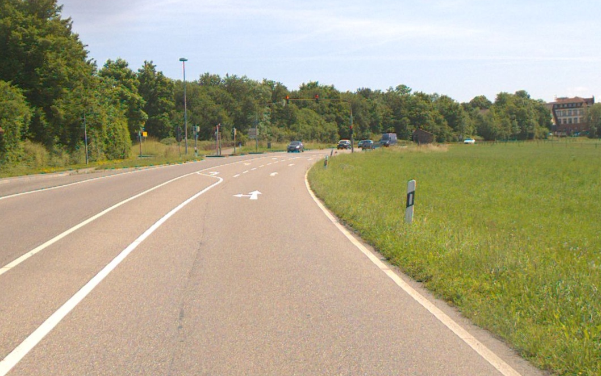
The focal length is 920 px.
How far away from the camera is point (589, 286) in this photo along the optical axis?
816 cm

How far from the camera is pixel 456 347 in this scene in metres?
7.08

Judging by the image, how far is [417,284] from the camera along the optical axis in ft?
34.1

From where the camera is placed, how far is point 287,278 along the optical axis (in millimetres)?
10690

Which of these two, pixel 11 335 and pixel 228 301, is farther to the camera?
pixel 228 301

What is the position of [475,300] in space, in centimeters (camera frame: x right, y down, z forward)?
(169, 103, 903)

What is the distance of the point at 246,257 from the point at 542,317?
17.7 ft

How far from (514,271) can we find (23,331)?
5034mm

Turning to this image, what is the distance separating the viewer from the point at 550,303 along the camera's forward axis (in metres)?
8.11

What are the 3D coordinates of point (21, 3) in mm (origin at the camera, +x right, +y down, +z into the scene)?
(-18848, -11870, 60668)

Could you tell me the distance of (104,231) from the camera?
53.7 ft

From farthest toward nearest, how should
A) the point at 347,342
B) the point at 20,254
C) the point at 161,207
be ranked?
the point at 161,207, the point at 20,254, the point at 347,342

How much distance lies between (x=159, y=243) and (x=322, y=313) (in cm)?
629

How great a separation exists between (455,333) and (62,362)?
124 inches

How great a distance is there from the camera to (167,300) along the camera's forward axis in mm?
9042

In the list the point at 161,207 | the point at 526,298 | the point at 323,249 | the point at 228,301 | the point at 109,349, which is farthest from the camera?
the point at 161,207

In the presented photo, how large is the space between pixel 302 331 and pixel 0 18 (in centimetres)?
5862

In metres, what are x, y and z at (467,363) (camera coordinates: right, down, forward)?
(1.19, 1.19, 6.68)

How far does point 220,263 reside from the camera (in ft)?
39.4

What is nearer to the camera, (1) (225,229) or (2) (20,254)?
(2) (20,254)

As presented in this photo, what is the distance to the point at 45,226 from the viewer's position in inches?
672

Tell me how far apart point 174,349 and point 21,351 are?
113 cm

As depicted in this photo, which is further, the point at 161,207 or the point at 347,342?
the point at 161,207
